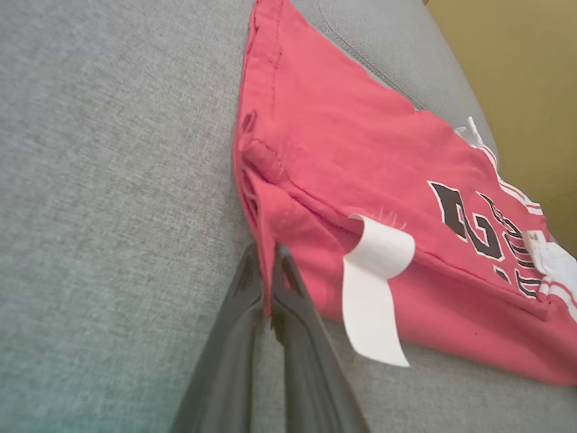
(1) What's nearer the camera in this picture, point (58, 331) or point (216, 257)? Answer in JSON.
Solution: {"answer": "point (58, 331)"}
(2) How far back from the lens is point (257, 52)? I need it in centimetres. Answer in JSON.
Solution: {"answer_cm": 16.0}
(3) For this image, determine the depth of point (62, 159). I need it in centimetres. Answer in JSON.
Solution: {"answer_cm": 8.1}
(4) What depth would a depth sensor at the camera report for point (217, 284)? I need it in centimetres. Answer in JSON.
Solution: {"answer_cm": 9.3}
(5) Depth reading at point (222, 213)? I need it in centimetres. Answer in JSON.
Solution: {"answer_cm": 10.5}
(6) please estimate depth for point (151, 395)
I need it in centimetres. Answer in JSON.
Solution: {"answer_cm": 7.1}
